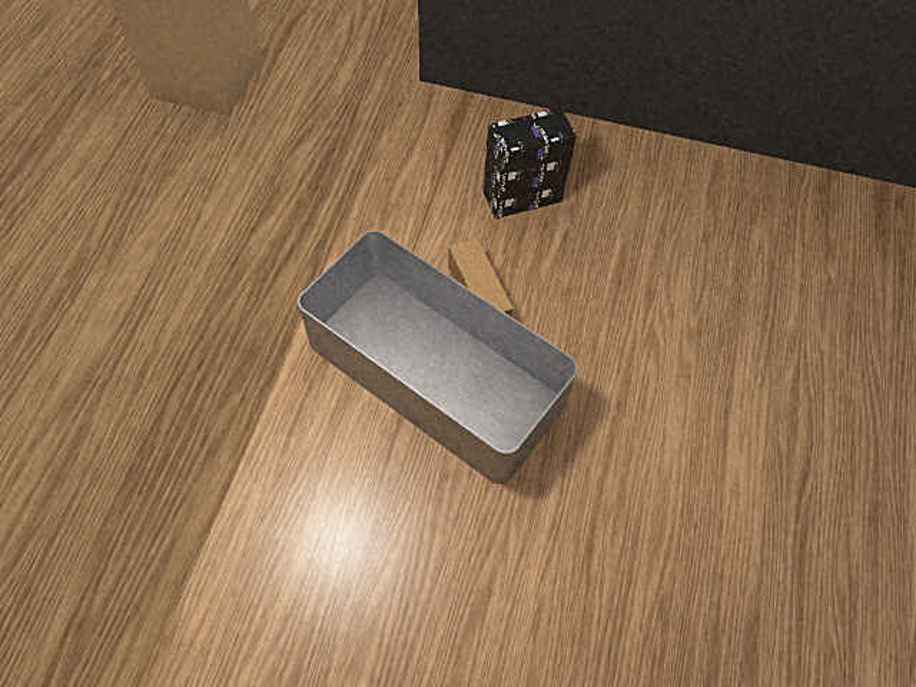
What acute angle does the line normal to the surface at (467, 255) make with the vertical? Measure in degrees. 0 deg.
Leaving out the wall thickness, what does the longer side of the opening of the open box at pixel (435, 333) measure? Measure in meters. 0.343 m.
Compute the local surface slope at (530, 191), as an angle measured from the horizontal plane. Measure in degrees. 90 deg.
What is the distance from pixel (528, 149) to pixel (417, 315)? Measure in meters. 0.284 m.
